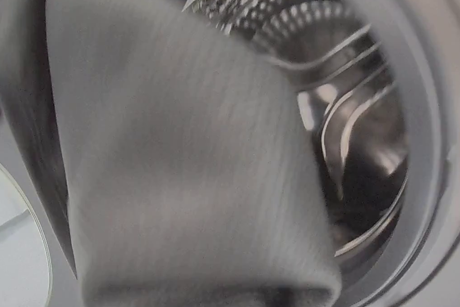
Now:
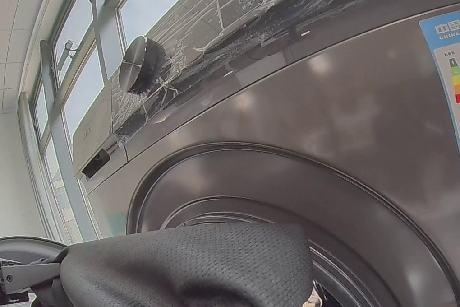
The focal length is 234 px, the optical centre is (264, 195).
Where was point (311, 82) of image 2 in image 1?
out of view
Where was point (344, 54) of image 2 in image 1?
out of view
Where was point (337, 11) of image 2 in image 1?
out of view
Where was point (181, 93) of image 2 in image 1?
out of view
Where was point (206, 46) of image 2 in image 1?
out of view
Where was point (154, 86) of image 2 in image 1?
out of view
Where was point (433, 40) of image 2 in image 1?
out of view
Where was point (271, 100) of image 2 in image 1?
out of view
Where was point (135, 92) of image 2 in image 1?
out of view
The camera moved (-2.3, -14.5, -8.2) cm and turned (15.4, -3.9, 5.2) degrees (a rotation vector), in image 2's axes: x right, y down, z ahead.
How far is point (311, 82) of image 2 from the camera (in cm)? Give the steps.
Match in image 1: out of view, so can't triangulate
Depth by eye ≈ 13.9 cm
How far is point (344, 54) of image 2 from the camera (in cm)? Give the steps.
Match in image 1: out of view, so can't triangulate
Depth by eye ≈ 12.4 cm
